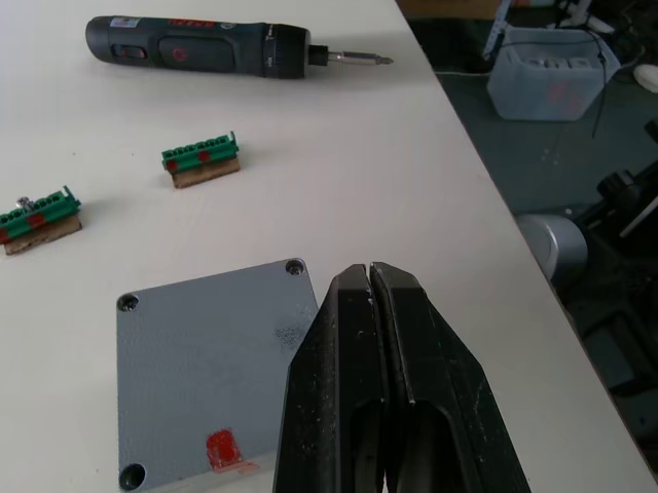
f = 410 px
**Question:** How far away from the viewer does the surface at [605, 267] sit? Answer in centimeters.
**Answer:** around 38.2 centimeters

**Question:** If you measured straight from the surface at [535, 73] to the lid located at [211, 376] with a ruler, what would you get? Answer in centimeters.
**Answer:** around 128.8 centimeters

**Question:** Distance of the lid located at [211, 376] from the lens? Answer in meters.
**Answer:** around 0.144 meters

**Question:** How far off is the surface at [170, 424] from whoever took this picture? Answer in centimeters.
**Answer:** around 13.5 centimeters

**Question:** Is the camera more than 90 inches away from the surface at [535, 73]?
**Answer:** no

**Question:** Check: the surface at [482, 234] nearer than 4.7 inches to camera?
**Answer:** no

